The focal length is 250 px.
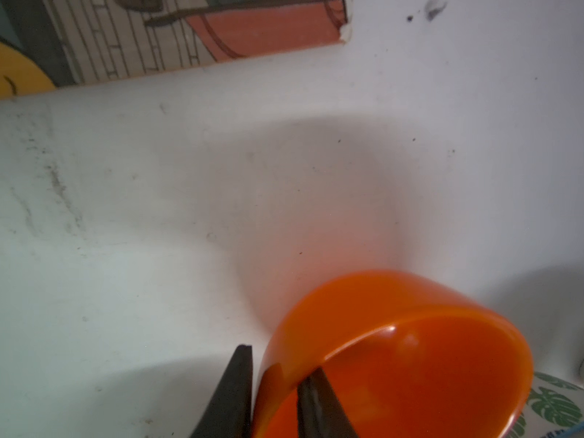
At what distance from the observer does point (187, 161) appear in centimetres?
9.8

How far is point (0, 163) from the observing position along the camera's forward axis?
83mm

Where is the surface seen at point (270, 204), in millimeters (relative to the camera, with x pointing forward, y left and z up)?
(113, 10, 6)

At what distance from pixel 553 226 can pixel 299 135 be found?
6.60 inches

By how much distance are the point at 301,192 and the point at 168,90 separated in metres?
0.07

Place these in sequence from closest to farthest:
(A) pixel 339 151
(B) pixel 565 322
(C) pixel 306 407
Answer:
(C) pixel 306 407 < (A) pixel 339 151 < (B) pixel 565 322

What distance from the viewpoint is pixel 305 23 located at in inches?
3.42

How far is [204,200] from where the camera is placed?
105mm

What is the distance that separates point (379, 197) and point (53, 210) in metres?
0.14

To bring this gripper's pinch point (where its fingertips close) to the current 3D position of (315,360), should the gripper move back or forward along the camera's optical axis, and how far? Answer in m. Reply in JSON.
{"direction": "back", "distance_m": 0.021}

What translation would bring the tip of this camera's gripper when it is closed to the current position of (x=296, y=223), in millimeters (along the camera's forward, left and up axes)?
(24, -9, 47)

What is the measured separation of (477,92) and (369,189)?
0.06 m

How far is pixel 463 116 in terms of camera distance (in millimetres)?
119

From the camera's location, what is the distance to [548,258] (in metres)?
0.17

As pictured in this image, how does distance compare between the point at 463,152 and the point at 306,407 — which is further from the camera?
the point at 463,152

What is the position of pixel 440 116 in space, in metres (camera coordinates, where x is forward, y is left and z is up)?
(0.116, -0.067, 0.044)

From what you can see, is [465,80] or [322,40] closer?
[322,40]

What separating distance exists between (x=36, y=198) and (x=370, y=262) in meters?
0.15

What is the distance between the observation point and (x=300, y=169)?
110 millimetres

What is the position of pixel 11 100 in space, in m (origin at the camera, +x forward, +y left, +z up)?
(0.077, 0.097, 0.038)

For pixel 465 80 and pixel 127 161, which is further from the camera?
pixel 465 80

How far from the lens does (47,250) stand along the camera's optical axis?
0.320ft

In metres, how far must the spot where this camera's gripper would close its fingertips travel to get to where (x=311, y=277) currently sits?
0.05

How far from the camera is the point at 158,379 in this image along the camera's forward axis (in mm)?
135

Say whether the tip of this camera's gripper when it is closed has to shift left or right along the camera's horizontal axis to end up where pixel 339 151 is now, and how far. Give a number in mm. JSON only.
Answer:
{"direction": "right", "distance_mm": 27}

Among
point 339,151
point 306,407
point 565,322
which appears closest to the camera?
point 306,407

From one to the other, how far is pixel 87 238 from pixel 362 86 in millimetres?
131
